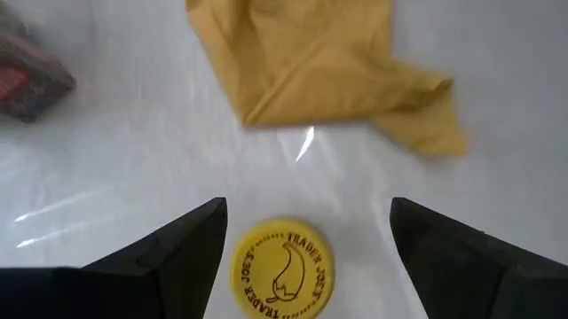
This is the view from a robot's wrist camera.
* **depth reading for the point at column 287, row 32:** 25.8 centimeters.
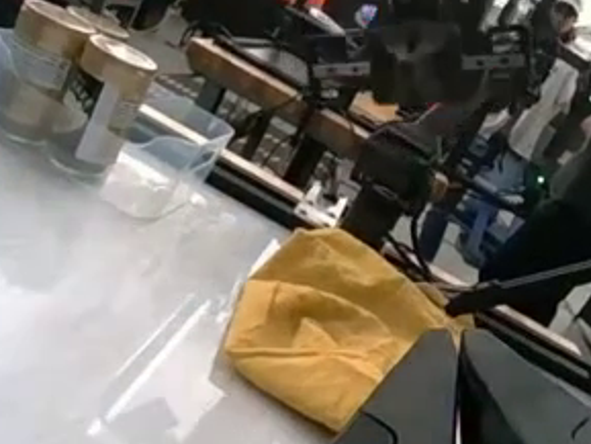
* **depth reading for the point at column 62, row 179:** 60.2 centimeters.
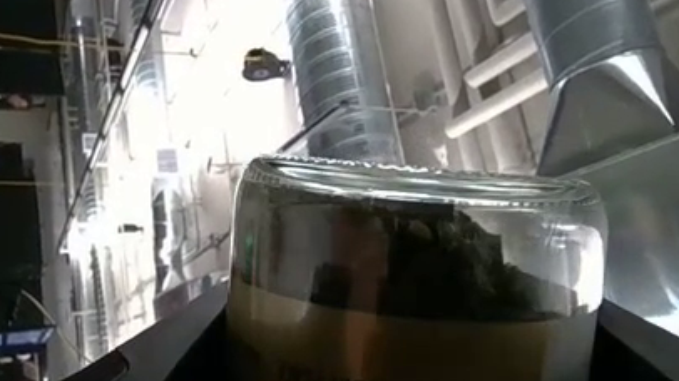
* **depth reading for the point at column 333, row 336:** 7.1 centimeters.
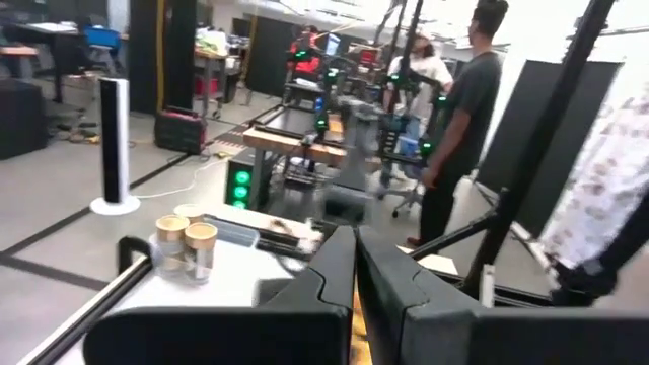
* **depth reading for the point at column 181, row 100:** 411.7 centimeters.
